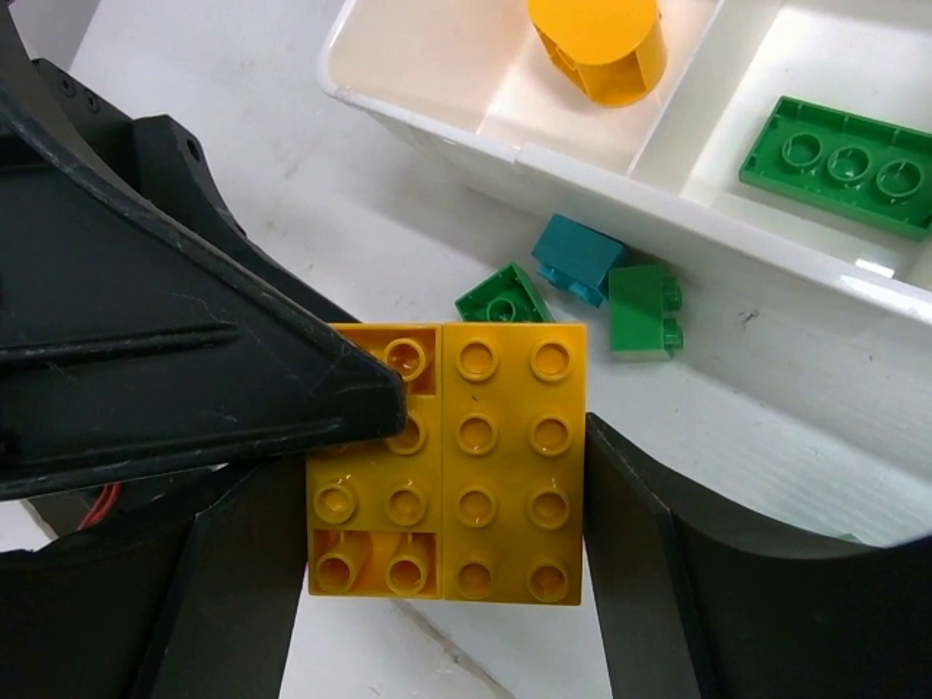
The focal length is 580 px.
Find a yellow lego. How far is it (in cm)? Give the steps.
Location: (460, 508)
Edge pixels: (309, 459), (581, 464)
Size in the image = sqrt((581 - 309)**2 + (464 - 459)**2) = 272 px
True size ~ 5.9 cm
Depth = focal length * true size / size in the image = 580 * 5.9 / 272 = 12.6 cm
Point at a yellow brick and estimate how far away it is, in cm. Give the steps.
Location: (513, 382)
Edge pixels: (513, 325), (513, 602)
Size in the image = 602 - 325 = 277 px
True size ~ 6.0 cm
Depth = focal length * true size / size in the image = 580 * 6.0 / 277 = 12.6 cm
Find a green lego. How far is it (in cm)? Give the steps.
Location: (859, 168)
Edge pixels: (831, 210), (862, 118)
Size in the image = sqrt((862 - 831)**2 + (210 - 118)**2) = 97 px
True size ~ 3.2 cm
Depth = focal length * true size / size in the image = 580 * 3.2 / 97 = 19.1 cm
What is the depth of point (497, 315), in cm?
24.7
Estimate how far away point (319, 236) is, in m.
0.318
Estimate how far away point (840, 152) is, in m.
0.199
